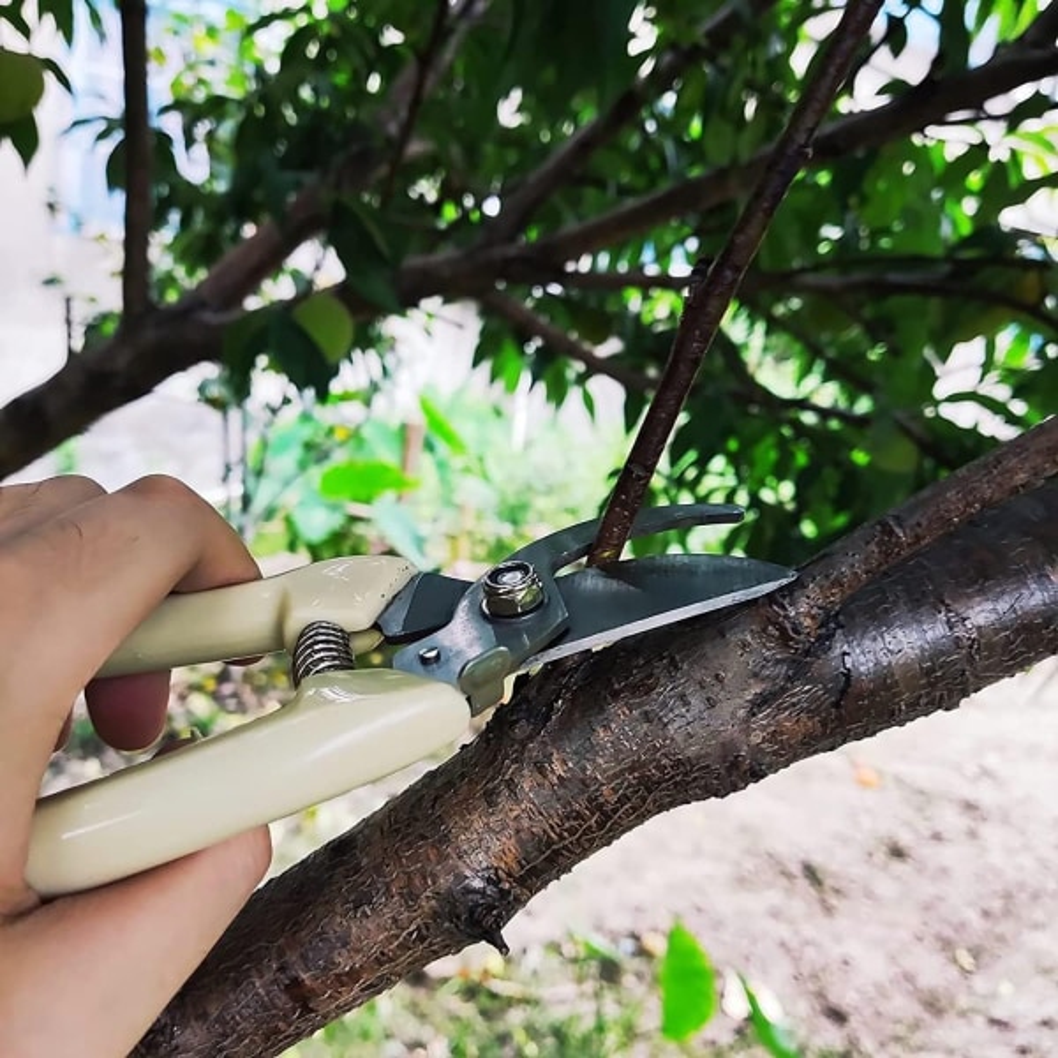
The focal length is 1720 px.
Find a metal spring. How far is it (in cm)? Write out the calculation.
Pixel: (321, 651)
Edge pixels: (291, 669), (348, 635)
Span in the image = √((348 − 291)² + (669 − 635)²) = 66 px
Actual span ≈ 1.4 cm
Depth = focal length × actual span / span in the image = 1720 × 1.4 / 66 = 36.5 cm
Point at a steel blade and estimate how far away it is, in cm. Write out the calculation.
Pixel: (653, 598)
Edge pixels: (519, 669), (790, 570)
Span in the image = √((790 − 519)² + (669 − 570)²) = 289 px
Actual span ≈ 6.2 cm
Depth = focal length × actual span / span in the image = 1720 × 6.2 / 289 = 36.9 cm
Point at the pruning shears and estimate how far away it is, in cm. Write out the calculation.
Pixel: (365, 700)
Edge pixels: (32, 833), (741, 515)
Span in the image = √((741 − 32)² + (833 − 515)²) = 777 px
Actual span ≈ 16.6 cm
Depth = focal length × actual span / span in the image = 1720 × 16.6 / 777 = 36.7 cm
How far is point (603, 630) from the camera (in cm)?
36.6
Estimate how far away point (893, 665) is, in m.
0.36
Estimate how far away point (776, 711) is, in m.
0.35
